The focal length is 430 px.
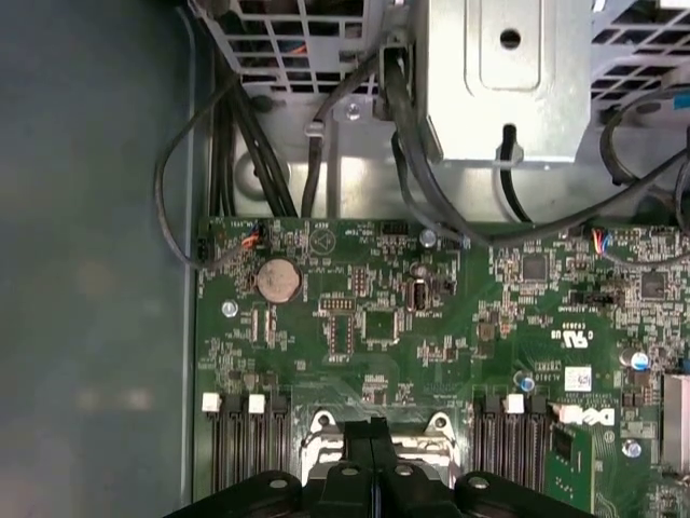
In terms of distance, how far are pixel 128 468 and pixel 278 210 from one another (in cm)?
12.7

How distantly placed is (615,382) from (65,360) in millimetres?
227

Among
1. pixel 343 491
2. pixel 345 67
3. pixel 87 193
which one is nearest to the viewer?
pixel 343 491

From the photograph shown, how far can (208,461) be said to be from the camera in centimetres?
20.2

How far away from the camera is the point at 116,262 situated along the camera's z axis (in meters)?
0.14

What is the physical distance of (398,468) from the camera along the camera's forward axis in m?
0.11

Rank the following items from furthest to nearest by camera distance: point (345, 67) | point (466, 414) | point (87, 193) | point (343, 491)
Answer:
point (466, 414) > point (345, 67) > point (87, 193) > point (343, 491)

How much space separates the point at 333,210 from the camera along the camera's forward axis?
0.22 m

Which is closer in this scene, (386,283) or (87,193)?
(87,193)

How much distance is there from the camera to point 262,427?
0.20 metres

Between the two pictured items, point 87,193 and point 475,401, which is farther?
point 475,401

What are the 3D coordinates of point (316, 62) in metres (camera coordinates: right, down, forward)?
(-0.011, -0.085, 0.179)

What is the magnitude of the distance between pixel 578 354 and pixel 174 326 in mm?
189

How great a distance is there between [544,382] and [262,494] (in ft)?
0.52

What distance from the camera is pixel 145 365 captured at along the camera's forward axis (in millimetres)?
160

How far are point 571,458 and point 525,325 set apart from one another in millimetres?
60

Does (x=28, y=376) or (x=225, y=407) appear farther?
(x=225, y=407)

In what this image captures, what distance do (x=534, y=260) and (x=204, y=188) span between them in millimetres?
166

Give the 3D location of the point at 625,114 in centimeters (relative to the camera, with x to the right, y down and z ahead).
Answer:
(14.8, -7.8, 22.1)

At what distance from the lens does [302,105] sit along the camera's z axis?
8.76 inches

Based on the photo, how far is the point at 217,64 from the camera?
19.7 centimetres

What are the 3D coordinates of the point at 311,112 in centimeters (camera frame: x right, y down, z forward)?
(-1.7, -7.8, 22.2)

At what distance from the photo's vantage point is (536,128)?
0.12 metres
